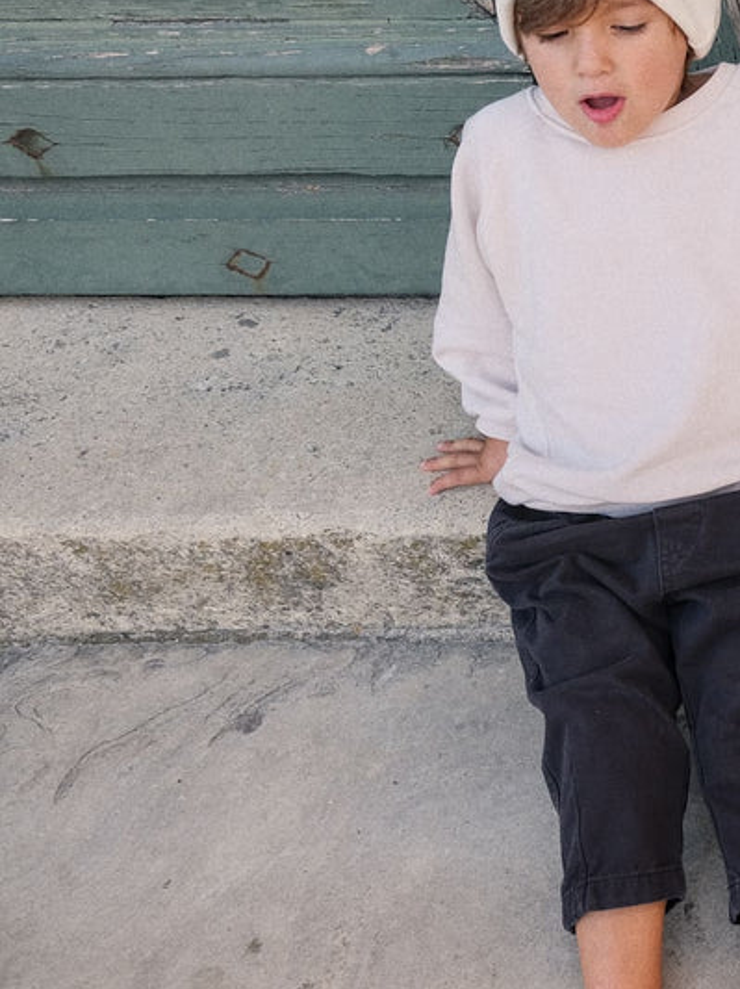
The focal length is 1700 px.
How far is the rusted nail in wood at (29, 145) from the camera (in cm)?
259.2
